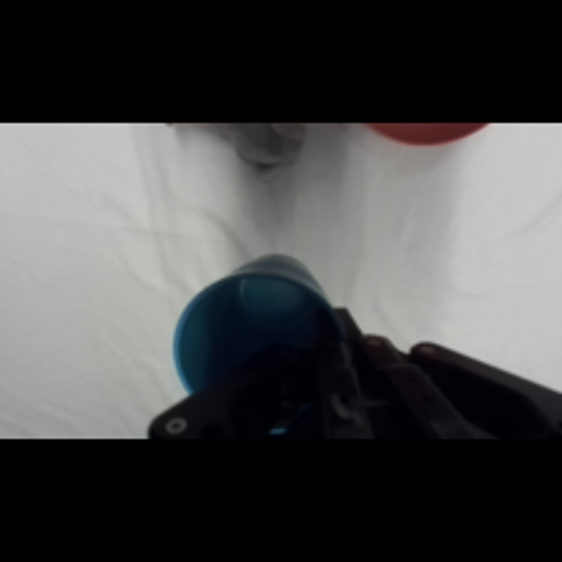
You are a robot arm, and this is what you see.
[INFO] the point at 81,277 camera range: 36.7 centimetres
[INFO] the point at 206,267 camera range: 36.5 centimetres
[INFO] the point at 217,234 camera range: 35.0 centimetres
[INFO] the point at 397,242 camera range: 35.6 centimetres
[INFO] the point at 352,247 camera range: 35.8 centimetres
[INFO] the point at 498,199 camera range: 34.0 centimetres
